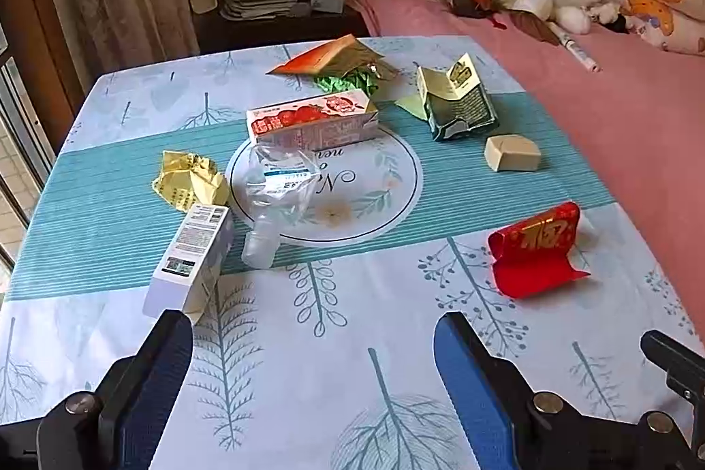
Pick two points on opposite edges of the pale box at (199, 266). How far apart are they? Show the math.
Real size ≈ 4.6 cm
Endpoints: (165, 252), (218, 274)
Size in pixels = √((218 - 165)² + (274 - 252)²) = 57 px
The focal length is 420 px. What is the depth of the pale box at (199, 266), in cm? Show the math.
Depth = focal length × real size / size in pixels = 420 × 4.6 / 57 = 33.9 cm
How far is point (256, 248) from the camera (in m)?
0.333
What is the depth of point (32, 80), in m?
0.753
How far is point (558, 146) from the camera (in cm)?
44.8
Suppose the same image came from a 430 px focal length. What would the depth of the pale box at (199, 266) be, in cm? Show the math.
Depth = focal length × real size / size in pixels = 430 × 4.6 / 57 = 34.7 cm
